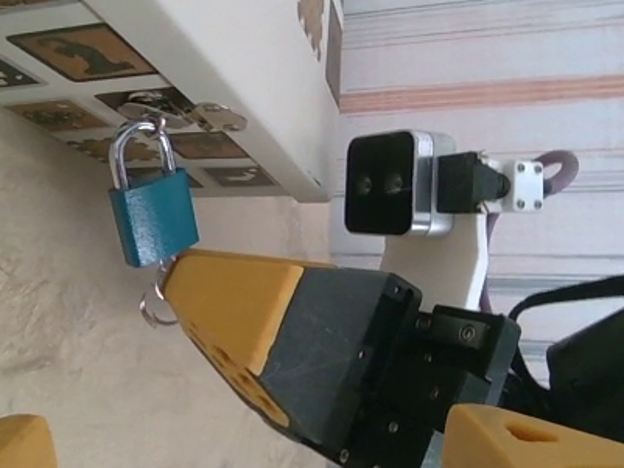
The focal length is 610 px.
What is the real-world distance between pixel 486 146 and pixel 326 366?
0.61 metres

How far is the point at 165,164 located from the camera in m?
0.18

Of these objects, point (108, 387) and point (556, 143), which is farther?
point (556, 143)

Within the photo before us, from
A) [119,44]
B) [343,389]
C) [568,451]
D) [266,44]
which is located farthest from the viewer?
[343,389]

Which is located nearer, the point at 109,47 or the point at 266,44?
the point at 109,47

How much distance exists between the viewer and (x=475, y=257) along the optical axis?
9.39 inches

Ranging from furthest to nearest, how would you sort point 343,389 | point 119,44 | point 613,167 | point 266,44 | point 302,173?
point 613,167
point 302,173
point 343,389
point 266,44
point 119,44

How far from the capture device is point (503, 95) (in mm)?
751

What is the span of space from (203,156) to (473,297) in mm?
115

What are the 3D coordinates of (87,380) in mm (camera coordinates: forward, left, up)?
(230, 87, -57)

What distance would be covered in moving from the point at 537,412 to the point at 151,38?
7.86 inches

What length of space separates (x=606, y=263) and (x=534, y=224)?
8.4 centimetres

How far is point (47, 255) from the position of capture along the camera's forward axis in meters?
0.20

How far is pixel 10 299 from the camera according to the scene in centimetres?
18.6

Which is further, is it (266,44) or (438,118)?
(438,118)

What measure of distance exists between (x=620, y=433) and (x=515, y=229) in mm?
528

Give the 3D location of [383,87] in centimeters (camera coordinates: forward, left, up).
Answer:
(78.0, -8.9, 18.6)

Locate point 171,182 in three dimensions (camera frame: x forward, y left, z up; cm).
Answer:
(17.9, 4.2, 1.5)

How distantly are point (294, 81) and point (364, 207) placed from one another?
0.07 m

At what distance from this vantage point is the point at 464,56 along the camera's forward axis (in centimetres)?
76.3

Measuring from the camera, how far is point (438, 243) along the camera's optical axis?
0.811ft

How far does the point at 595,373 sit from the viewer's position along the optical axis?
23.5 cm

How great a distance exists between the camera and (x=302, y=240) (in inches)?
22.68
